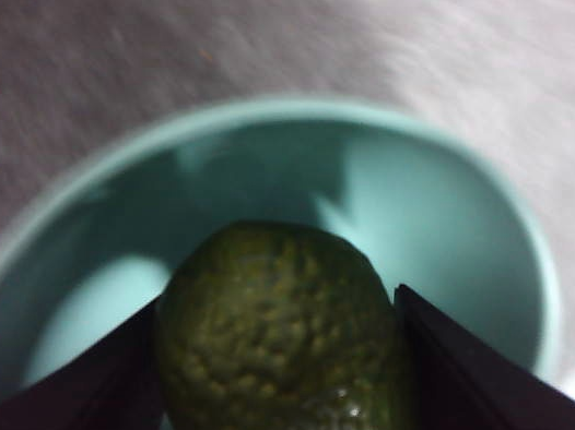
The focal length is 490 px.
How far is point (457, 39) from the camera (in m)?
0.151
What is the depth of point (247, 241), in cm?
10.5
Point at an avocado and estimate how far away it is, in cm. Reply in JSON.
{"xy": [280, 344], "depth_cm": 8.4}
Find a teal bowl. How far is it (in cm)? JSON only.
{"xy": [345, 167], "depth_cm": 15.1}
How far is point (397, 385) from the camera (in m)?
0.087
